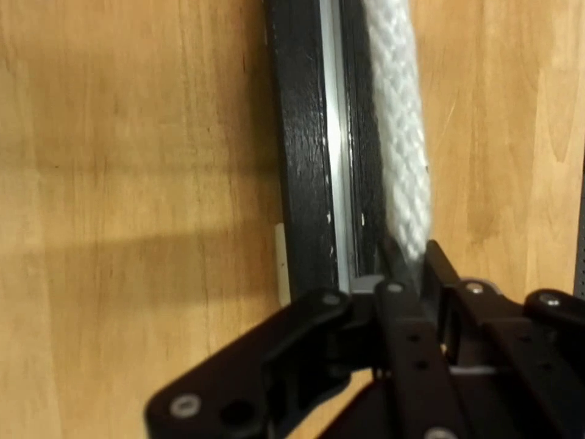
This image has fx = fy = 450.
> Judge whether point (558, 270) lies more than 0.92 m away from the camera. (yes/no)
no
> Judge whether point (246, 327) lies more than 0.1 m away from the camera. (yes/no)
yes
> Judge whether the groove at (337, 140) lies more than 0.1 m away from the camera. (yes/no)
yes
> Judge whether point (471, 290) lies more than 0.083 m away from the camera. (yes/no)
yes
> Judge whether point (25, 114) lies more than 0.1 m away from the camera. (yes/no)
yes
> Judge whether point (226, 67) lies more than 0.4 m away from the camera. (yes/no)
no
